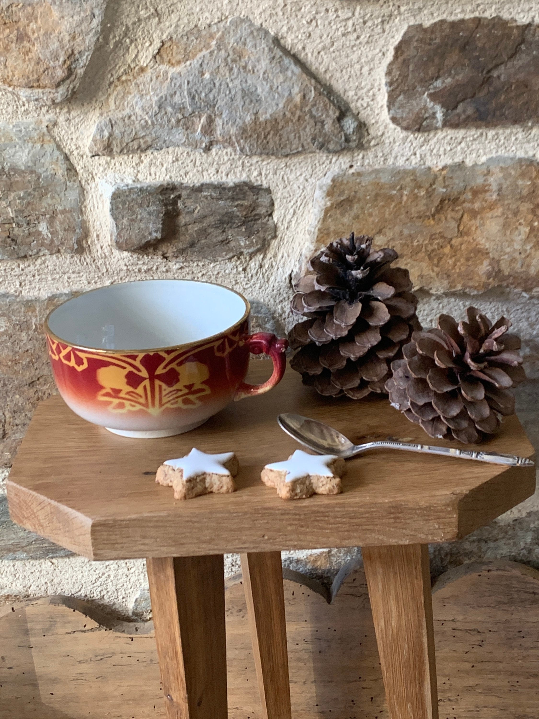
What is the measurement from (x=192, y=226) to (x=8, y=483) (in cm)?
28

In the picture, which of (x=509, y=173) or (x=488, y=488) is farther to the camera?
(x=509, y=173)

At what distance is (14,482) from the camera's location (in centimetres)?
42

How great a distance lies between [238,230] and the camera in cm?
60

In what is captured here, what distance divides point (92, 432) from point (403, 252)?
32cm

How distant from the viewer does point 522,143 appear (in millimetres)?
577

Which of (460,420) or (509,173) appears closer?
(460,420)

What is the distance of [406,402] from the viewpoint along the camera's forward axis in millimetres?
458

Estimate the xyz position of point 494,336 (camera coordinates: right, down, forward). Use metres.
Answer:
(0.15, -0.02, 0.45)

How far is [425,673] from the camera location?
0.50 meters

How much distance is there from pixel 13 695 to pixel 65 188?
0.55 meters

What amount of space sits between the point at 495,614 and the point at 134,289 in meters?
0.51

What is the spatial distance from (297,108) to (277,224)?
10 centimetres

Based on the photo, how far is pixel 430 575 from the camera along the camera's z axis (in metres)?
0.72

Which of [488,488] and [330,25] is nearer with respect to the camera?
[488,488]

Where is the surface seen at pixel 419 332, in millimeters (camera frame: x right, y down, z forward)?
(112, -21, 489)

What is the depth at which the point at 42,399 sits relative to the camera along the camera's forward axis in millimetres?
637

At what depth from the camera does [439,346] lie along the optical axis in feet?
1.47

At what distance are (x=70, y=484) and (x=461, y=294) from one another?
393 millimetres

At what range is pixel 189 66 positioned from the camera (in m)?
0.55

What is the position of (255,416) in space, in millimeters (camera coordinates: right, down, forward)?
(-11, 44, 503)
